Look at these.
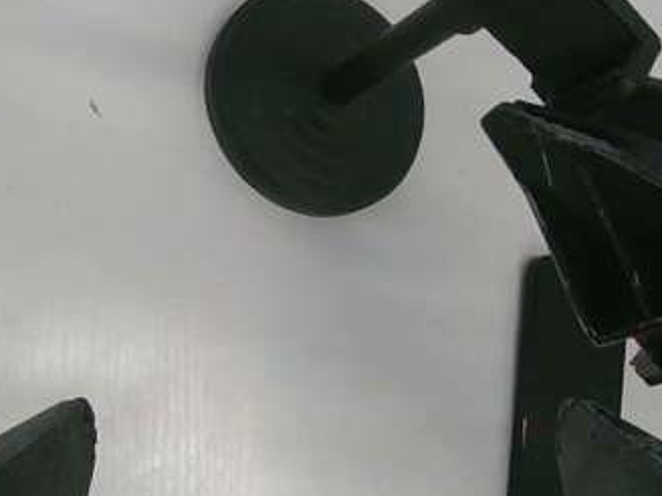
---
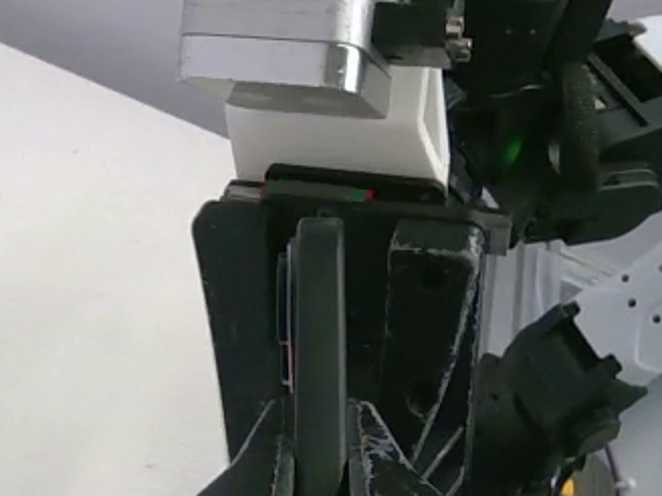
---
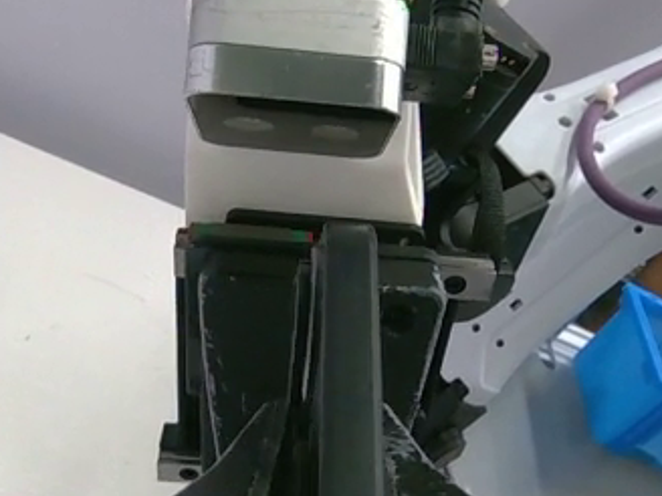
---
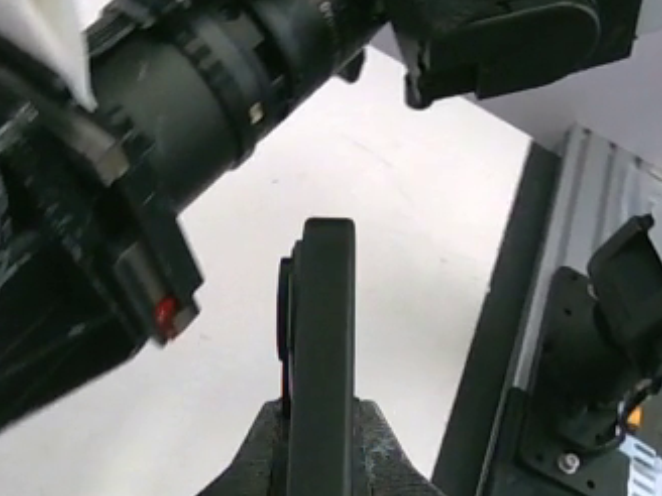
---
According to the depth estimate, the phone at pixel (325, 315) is 0.107 m from the camera.
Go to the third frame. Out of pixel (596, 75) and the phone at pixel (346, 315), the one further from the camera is pixel (596, 75).
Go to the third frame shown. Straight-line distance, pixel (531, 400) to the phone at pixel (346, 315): 0.755 m.
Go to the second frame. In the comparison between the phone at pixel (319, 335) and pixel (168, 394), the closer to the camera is the phone at pixel (319, 335).
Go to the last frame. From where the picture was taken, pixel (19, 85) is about 0.188 m away.
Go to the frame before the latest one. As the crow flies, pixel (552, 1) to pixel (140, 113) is 0.389 m.
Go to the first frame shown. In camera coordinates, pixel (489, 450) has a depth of 0.409 m.
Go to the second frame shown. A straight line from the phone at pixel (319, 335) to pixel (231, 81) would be 0.071 m long.
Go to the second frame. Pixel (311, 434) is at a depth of 0.113 m.
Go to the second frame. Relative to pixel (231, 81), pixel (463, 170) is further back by 0.109 m.
